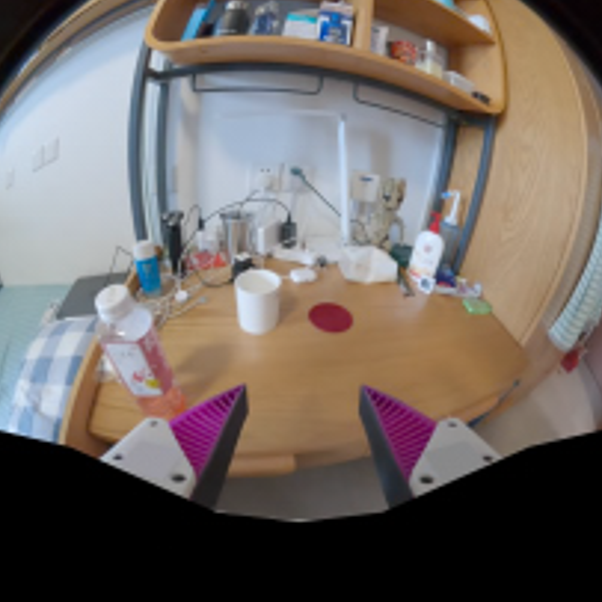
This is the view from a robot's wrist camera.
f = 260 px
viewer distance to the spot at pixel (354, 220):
737 millimeters
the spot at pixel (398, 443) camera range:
92 millimeters
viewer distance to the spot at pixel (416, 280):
640 millimeters
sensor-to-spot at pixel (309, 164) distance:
638 millimeters
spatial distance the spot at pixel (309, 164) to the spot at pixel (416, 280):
425 millimeters
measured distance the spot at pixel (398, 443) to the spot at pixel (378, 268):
549 millimeters
